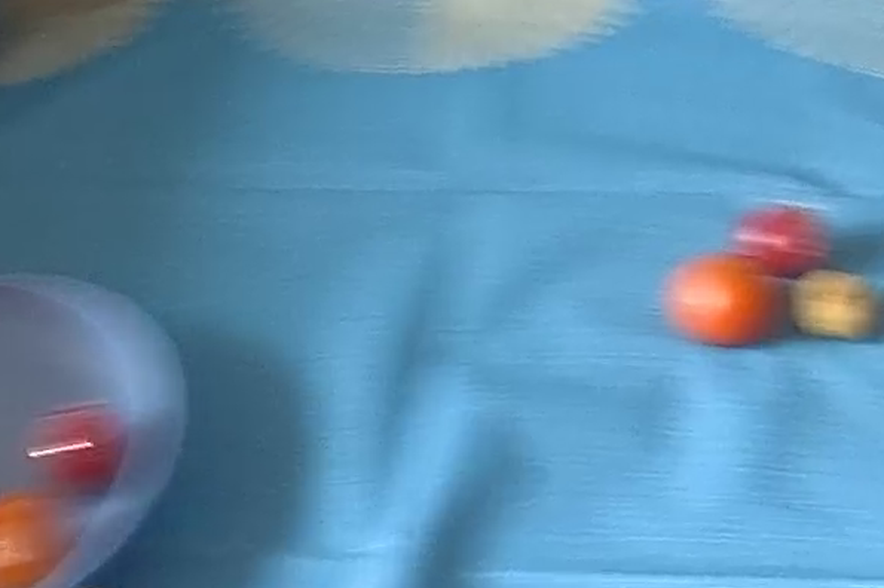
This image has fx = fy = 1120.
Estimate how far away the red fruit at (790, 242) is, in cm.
48.3
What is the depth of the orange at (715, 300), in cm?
44.6
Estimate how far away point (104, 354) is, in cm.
41.9
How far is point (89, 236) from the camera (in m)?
0.51
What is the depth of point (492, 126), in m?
0.56
